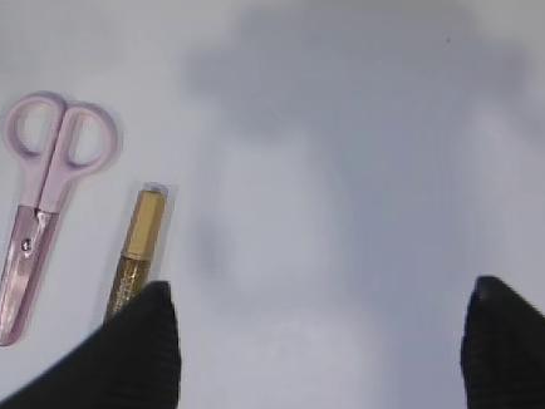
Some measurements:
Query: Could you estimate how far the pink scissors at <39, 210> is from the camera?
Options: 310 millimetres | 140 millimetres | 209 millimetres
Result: 310 millimetres
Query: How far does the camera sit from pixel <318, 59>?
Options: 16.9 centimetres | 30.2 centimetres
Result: 30.2 centimetres
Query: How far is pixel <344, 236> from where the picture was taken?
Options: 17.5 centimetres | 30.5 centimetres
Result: 30.5 centimetres
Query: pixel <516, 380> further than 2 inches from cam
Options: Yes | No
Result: Yes
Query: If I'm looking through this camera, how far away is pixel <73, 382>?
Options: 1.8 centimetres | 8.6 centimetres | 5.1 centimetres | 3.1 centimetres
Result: 8.6 centimetres
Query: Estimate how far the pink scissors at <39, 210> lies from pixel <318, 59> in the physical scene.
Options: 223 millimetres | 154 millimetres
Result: 154 millimetres
